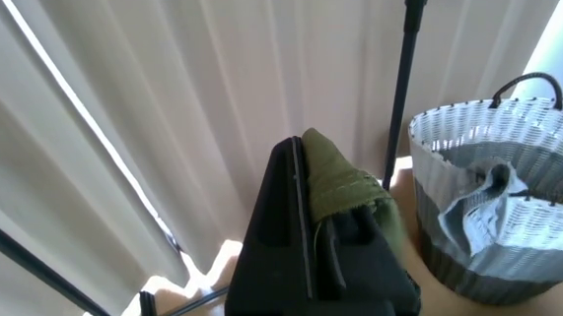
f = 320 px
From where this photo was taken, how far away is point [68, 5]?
about 19.5 inches
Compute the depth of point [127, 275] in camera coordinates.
about 38.4 inches
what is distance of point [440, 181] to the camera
about 29.5 inches
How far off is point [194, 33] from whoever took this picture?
about 24.5 inches
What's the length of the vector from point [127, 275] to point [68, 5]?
about 30.4 inches
